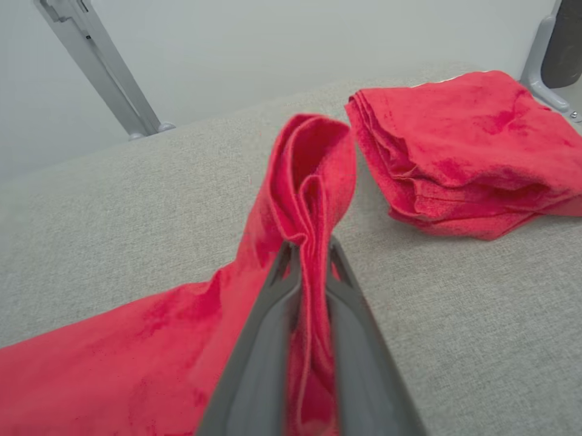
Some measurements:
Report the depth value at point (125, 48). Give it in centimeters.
About 54.9 cm.

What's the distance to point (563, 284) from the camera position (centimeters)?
It's about 17.3 cm away.

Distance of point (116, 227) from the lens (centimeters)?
Looks like 26.9 cm.

